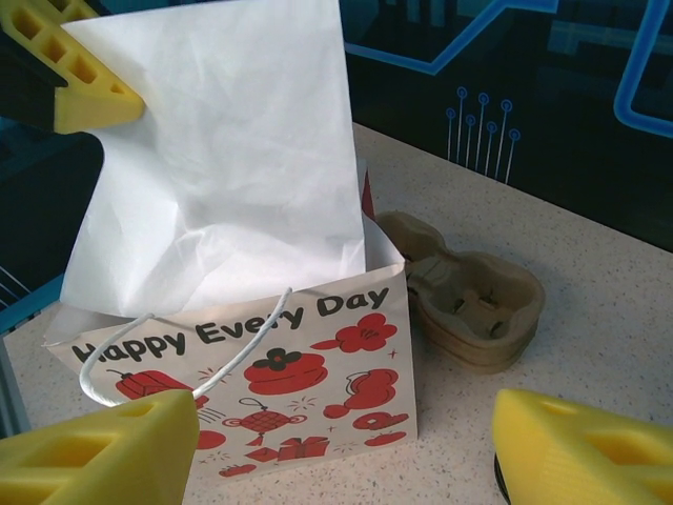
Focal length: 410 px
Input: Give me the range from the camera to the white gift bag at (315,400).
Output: 31.3 centimetres
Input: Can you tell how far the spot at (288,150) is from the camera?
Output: 19.6 centimetres
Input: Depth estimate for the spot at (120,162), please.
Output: 22.7 centimetres
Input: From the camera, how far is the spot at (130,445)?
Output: 6.6 centimetres
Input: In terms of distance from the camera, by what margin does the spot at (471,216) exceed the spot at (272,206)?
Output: 39.0 centimetres
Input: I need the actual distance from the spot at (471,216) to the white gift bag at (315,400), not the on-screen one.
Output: 40.1 centimetres
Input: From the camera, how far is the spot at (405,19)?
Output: 60.6 centimetres
